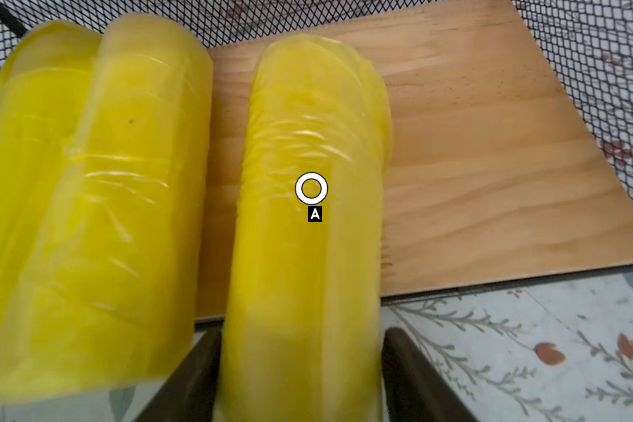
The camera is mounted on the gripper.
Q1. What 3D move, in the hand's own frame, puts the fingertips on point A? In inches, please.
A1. Left 0.0 inches, up 1.8 inches, forward 0.5 inches.

